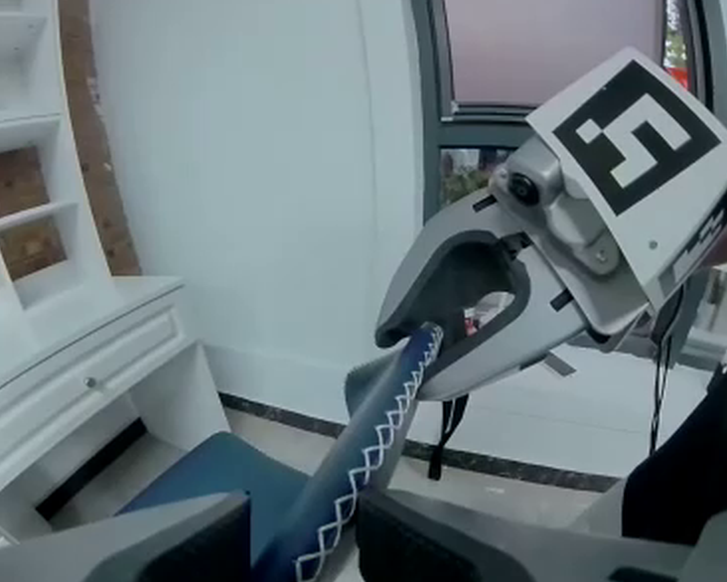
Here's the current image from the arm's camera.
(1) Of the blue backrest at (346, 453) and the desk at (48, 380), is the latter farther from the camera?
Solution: Yes
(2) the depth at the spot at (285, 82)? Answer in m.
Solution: 0.723 m from the camera.
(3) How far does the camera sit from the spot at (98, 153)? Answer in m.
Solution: Around 0.891 m.
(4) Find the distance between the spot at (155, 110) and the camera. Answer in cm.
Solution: The depth is 84.2 cm.
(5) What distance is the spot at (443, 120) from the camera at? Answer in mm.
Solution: I'd say 891 mm.
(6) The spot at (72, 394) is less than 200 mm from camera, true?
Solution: No
